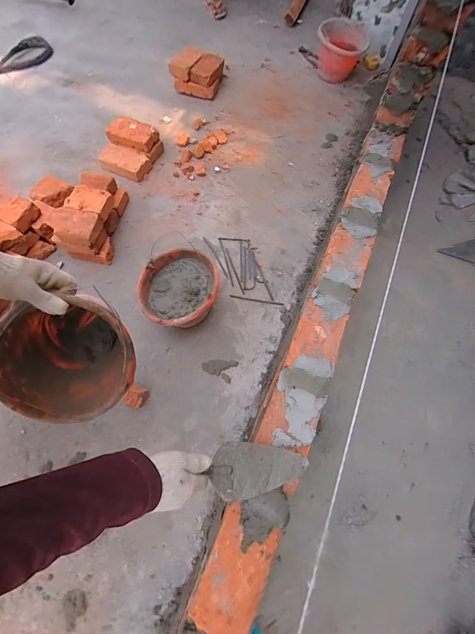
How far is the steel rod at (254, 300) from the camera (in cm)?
100.0
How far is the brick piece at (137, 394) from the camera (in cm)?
84.0
